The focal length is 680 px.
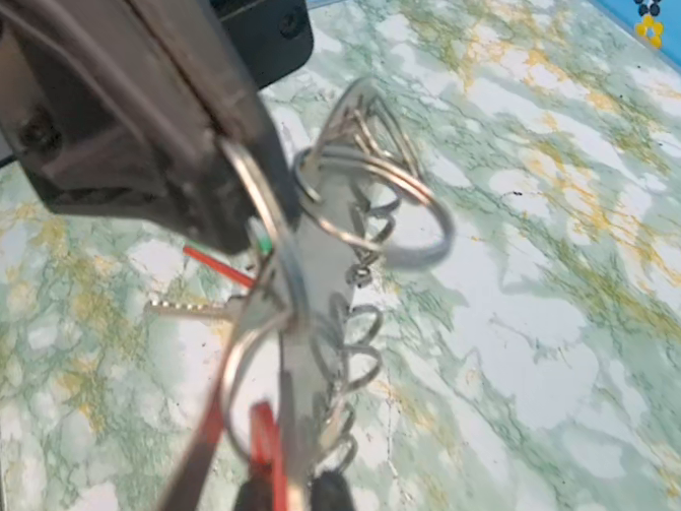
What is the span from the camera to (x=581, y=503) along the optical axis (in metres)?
0.478

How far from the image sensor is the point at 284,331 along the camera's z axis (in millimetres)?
103

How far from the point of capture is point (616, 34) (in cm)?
76.7

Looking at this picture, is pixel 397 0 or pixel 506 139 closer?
pixel 506 139

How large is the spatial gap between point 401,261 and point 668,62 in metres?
0.414

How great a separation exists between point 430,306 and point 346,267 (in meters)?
0.438

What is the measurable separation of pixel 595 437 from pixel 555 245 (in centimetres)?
15.1

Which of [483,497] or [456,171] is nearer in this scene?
[483,497]

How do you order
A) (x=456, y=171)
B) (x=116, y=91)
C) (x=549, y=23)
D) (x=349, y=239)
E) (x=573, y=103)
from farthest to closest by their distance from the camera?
(x=549, y=23)
(x=573, y=103)
(x=456, y=171)
(x=349, y=239)
(x=116, y=91)

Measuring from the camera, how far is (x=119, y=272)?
55.0cm

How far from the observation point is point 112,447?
474 mm

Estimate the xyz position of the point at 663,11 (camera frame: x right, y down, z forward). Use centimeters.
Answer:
(35.7, -25.8, 76.5)

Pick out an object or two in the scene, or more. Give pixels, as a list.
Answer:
- ring (400, 209)

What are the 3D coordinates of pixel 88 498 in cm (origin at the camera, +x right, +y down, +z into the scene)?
(-16.1, 14.1, 45.5)

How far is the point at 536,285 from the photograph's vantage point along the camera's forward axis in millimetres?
568

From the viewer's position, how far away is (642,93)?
0.710 meters

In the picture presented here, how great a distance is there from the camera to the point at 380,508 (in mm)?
466
